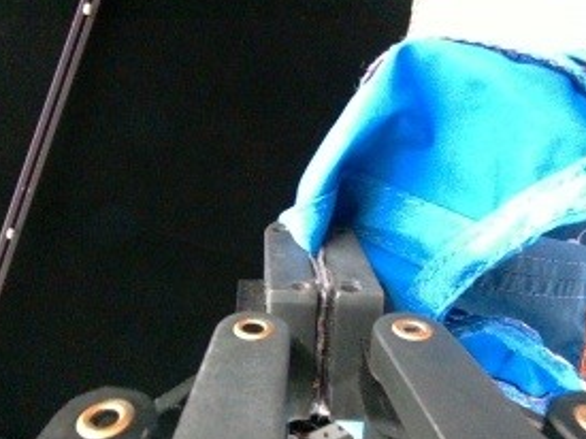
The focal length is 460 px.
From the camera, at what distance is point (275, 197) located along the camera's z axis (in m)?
1.246

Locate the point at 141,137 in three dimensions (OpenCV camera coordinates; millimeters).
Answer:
(-356, -193, 1072)

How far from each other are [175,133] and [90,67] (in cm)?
23.3

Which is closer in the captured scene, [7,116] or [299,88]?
[7,116]

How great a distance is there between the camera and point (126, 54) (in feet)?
3.340

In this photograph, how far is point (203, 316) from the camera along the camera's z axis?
124.4 cm

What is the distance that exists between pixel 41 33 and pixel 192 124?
369 mm

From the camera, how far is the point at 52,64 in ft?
3.145

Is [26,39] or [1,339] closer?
[26,39]

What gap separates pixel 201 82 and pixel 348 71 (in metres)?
0.402

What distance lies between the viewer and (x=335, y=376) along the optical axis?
0.281 feet

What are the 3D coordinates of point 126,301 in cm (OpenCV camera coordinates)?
(-42.4, 20.9, 115.3)

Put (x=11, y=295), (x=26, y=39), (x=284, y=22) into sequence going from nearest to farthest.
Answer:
(x=26, y=39)
(x=11, y=295)
(x=284, y=22)

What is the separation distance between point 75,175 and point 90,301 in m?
0.315

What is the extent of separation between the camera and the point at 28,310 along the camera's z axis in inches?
41.72

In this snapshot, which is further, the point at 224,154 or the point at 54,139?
the point at 224,154

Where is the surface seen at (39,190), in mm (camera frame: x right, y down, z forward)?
(-570, -65, 1007)

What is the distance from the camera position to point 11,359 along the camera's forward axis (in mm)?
1071

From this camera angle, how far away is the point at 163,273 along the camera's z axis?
1.171 meters

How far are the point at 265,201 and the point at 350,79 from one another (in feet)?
1.310

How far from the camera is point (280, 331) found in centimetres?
7.4

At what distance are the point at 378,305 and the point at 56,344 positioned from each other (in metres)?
1.223

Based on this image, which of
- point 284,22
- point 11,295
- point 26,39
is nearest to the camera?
point 26,39
